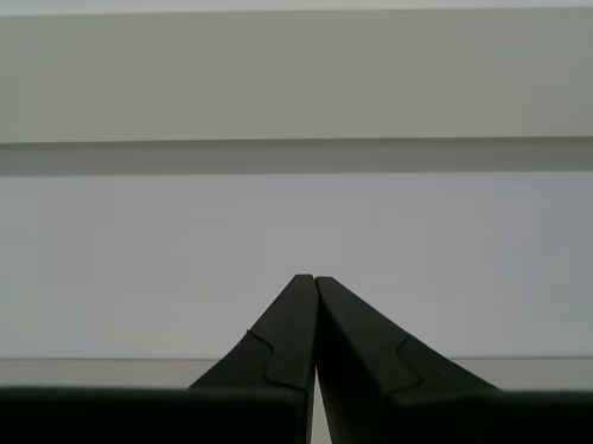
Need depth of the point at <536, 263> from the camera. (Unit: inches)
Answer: The camera is 18.0 in from the point at <536, 263>.
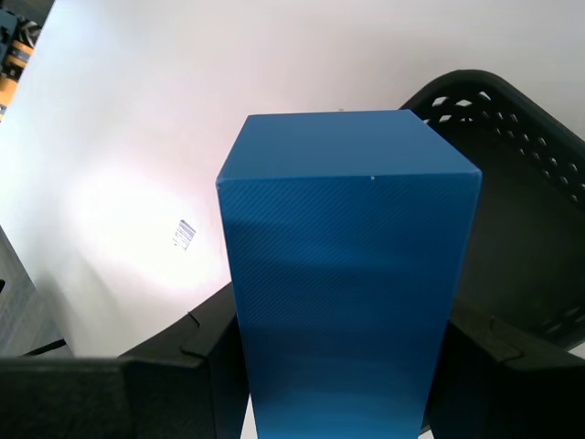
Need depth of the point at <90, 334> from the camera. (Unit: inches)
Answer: The camera is 15.8 in from the point at <90, 334>.
